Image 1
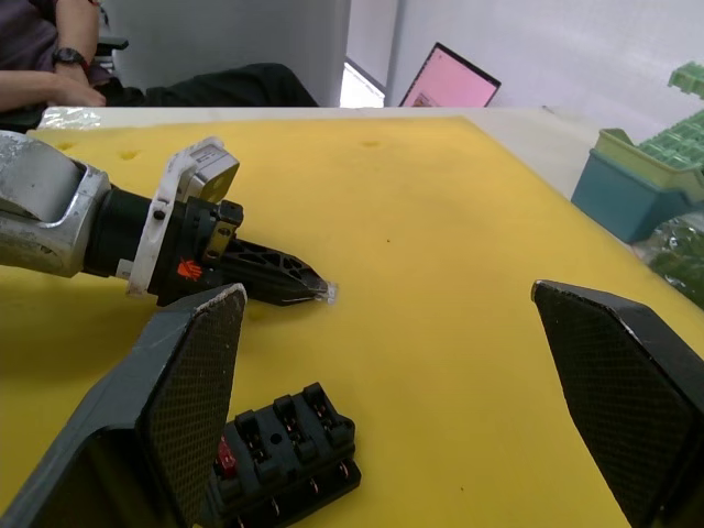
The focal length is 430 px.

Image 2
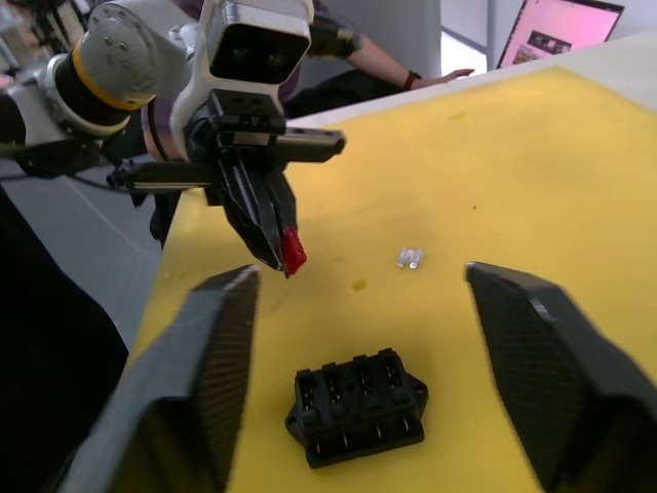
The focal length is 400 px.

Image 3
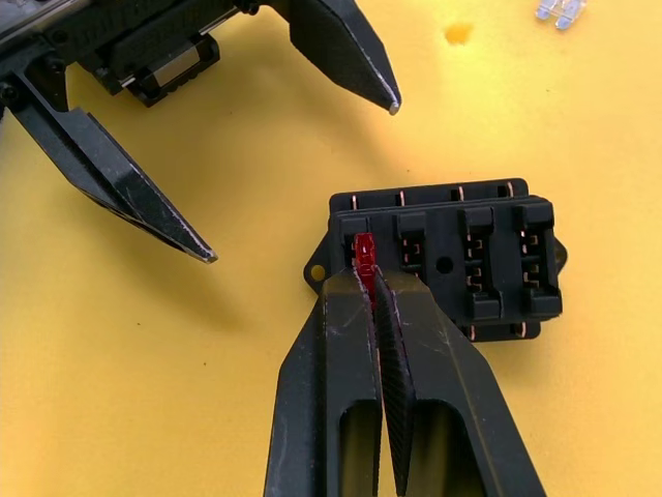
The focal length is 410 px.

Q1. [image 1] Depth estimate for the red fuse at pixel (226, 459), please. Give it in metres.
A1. 0.169

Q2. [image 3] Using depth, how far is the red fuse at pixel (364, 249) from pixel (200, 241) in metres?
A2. 0.047

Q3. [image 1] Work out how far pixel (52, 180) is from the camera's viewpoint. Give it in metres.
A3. 0.213

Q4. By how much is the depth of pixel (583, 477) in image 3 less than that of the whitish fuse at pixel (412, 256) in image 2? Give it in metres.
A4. 0.194

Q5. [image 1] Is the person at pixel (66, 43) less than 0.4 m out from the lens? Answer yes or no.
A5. no

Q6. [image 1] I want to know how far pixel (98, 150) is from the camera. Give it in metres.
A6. 0.410

